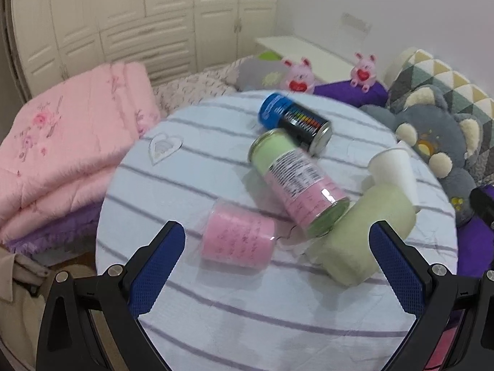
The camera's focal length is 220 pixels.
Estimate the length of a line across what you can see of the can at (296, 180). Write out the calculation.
Real size ~ 5.6 cm
Edges: (278, 197), (315, 164)
Size in pixels = sqrt((315 - 278)**2 + (197 - 164)**2) = 50 px
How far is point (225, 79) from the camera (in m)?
1.381
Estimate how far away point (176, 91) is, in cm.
125.3
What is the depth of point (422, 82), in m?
0.775
